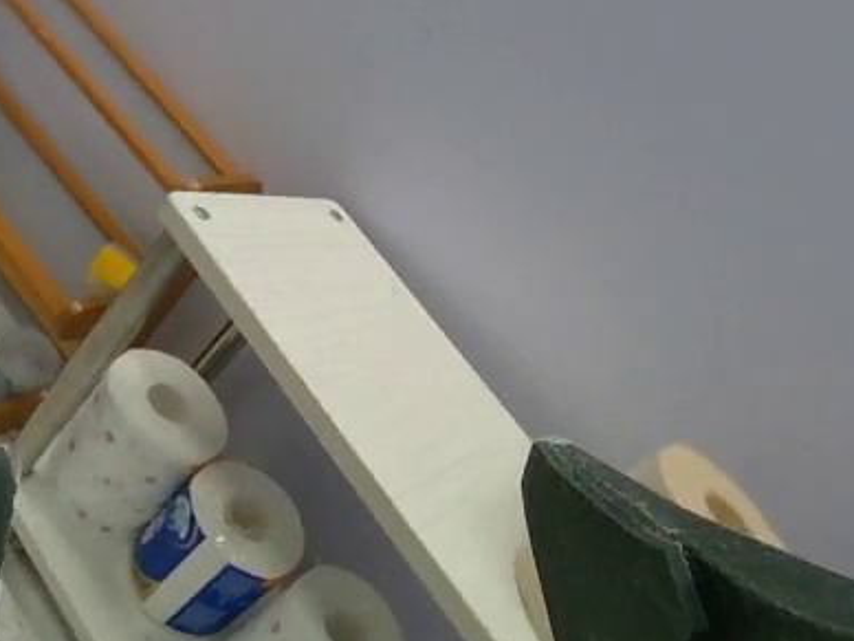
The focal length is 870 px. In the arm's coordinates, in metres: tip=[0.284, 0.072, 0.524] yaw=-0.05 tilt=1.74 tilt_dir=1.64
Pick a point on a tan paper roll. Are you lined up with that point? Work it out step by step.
Tan paper roll: at (679, 472)
Going straight down, the gripper lands: below the image
Offset right in the image ≈ 0.296 m
Offset up in the image ≈ 0.208 m
Image right, in the arm's axes = (cos(yaw), sin(yaw)) = (cos(-0.05), sin(-0.05)) = (0.999, -0.050)
Image up, in the arm's axes = (-sin(yaw), cos(yaw)) = (0.050, 0.999)
Move = offset right · image right + offset up · image up = 0.296 · (0.999, -0.050) + 0.208 · (0.050, 0.999) = (0.306, 0.193) m
New position = tip + move = (0.284, 0.072) + (0.306, 0.193) = (0.590, 0.265) m
Distance to move = √(0.306² + 0.193²) = 0.362 m
Lined up (within 0.02 m)? 0.362 ≥ 0.02, so no
